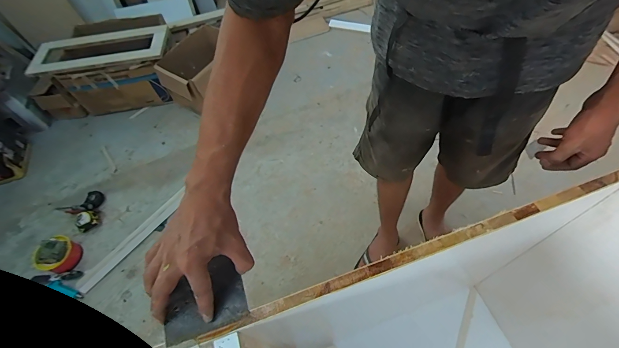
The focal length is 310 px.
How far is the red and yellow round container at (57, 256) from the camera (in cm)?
117.6
